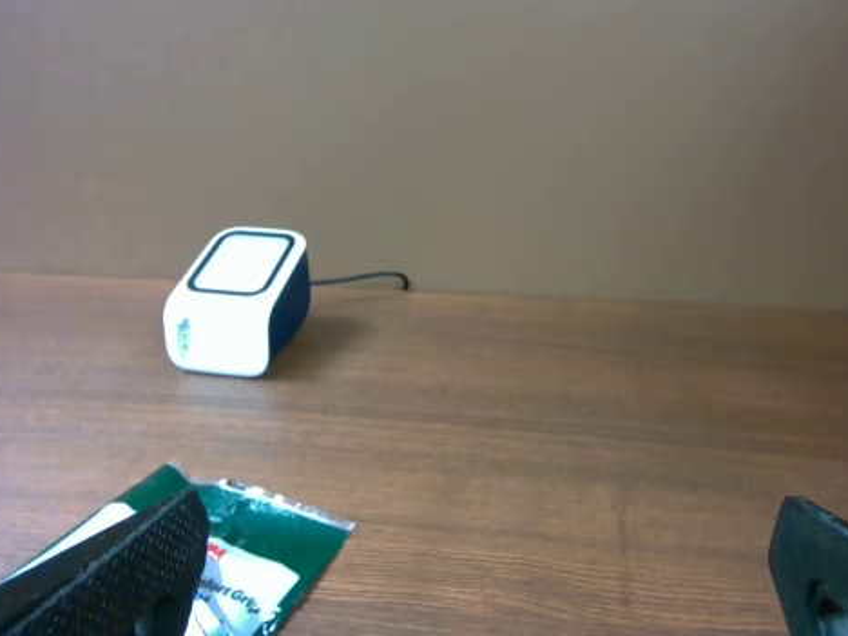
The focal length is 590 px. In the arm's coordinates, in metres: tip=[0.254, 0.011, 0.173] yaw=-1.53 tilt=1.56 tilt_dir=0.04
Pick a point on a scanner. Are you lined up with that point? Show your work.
Scanner: pixel (240, 301)
Going straight down, the gripper lands: below the picture
Gap right in the picture ≈ -0.193 m
Gap up in the picture ≈ 0.345 m
Picture right, in the arm's axes = (cos(yaw), sin(yaw)) = (cos(-1.53), sin(-1.53)) = (0.041, -0.999)
Picture up, in the arm's axes = (-sin(yaw), cos(yaw)) = (0.999, 0.041)
Move = gap right * picture right + gap up * picture up = -0.193 * (0.041, -0.999) + 0.345 * (0.999, 0.041) = (0.337, 0.207) m
Target = tip + move = (0.254, 0.011) + (0.337, 0.207) = (0.591, 0.218) m
Distance to move = sqrt(0.337^2 + 0.207^2) = 0.395 m
Lined up (within 0.02 m)? 0.395 >= 0.02, so no
